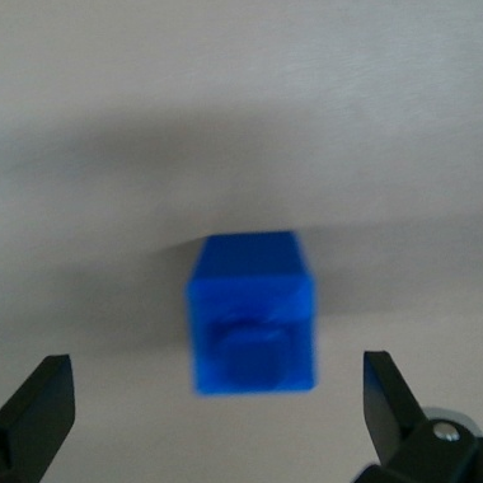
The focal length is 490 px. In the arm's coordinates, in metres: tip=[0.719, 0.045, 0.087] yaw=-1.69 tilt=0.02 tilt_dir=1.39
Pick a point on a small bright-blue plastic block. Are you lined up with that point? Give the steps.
Small bright-blue plastic block: at (252, 289)
Where the gripper would land: (228, 321)
Error right in the image ≈ 0.009 m
Error up in the image ≈ 0.011 m
Image right, in the arm's axes = (cos(yaw), sin(yaw)) = (cos(-1.69), sin(-1.69)) = (-0.119, -0.993)
Image up, in the arm's axes = (-sin(yaw), cos(yaw)) = (0.993, -0.119)
Move = error right × image right + error up × image up = 0.009 × (-0.119, -0.993) + 0.011 × (0.993, -0.119) = (0.010, -0.010) m
Target = tip + move = (0.719, 0.045) + (0.010, -0.010) = (0.729, 0.035) m
Length of the move = √(0.010² + (-0.010)²) = 0.014 m
Lined up (within 0.02 m)? 0.014 < 0.02, so yes
